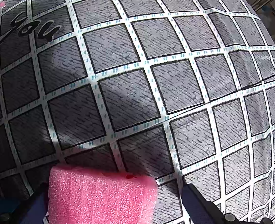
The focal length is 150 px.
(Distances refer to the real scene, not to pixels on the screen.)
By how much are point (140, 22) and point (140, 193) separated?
0.432 ft

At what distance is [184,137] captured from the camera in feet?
0.379

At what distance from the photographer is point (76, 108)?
0.107 meters

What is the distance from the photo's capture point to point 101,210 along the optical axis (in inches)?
3.08

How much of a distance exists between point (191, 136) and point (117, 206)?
7.6cm

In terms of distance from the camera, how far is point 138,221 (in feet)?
0.260

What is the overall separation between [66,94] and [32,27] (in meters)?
0.084

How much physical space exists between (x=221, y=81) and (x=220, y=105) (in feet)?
0.069

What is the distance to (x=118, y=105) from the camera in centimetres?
11.1

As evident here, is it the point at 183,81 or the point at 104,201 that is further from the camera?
the point at 183,81

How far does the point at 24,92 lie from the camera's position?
10.2 centimetres

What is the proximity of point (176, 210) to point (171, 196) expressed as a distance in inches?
0.68

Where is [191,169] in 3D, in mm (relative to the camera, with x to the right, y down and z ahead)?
(45, 45, 115)

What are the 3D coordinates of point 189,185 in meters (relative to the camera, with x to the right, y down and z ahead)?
(0.039, 0.051, 0.098)

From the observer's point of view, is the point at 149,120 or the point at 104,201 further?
the point at 149,120

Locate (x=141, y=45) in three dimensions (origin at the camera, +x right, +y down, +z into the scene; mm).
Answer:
(5, -54, 117)

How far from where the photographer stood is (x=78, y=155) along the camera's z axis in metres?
0.104

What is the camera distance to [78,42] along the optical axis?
0.365 feet

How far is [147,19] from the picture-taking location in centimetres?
12.0

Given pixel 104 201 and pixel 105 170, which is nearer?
pixel 104 201

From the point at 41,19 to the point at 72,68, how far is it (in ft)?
0.232
